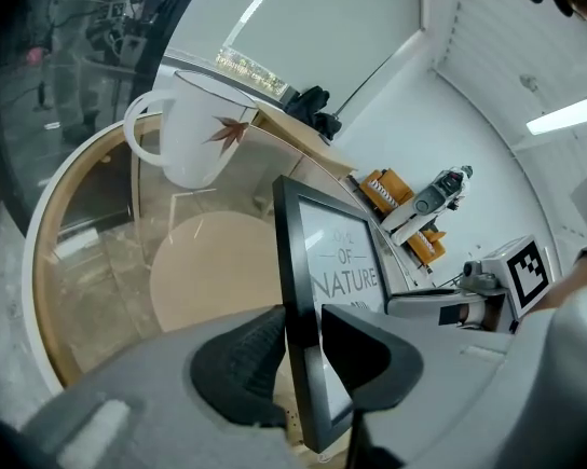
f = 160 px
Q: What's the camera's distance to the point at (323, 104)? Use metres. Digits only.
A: 1.30
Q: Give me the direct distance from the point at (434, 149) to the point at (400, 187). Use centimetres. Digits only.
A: 92
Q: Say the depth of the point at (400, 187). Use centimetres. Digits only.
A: 242
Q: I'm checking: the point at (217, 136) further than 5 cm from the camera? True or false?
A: True
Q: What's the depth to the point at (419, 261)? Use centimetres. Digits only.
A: 237
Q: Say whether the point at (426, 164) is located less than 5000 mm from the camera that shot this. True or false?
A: True
